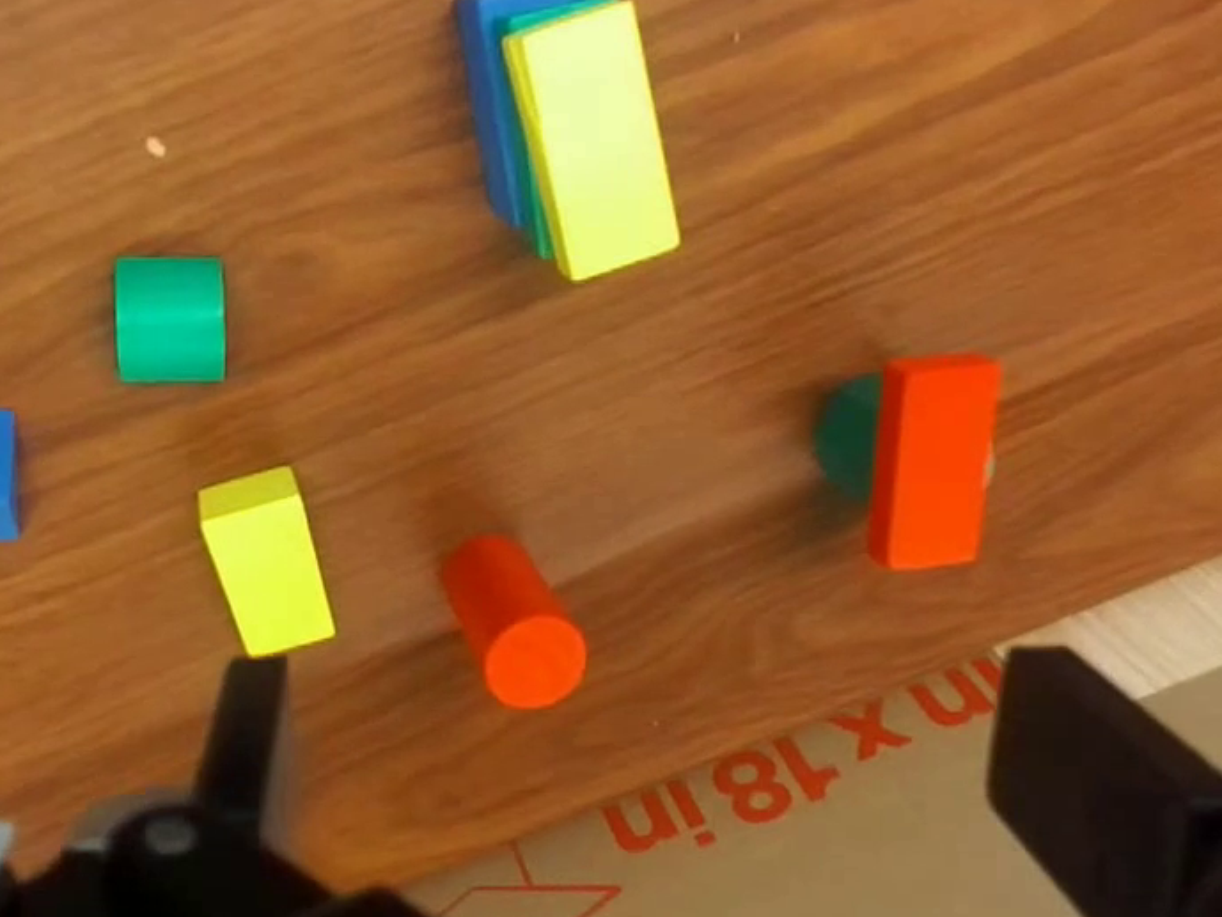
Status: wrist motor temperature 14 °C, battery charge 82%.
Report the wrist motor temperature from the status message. The wrist motor temperature is 14 °C.
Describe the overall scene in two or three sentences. Brightly coloured blocks are spread across a wood-grain surface, some standing alone and some stacked. A yellow block tops a stack near the top, and a red block rests over a dark green piece on the right. Dark gripper fingers and a brown surface with red printing appear along the bottom.
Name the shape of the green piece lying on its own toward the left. A cylinder on its side
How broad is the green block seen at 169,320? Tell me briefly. Best guess: 2.9 cm.
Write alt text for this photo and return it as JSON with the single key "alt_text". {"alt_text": "Bright red, yellow, green and blue blocks scattered and stacked on a wood-grain surface, with dark gripper fingers at the bottom."}
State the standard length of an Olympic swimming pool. 50 metres
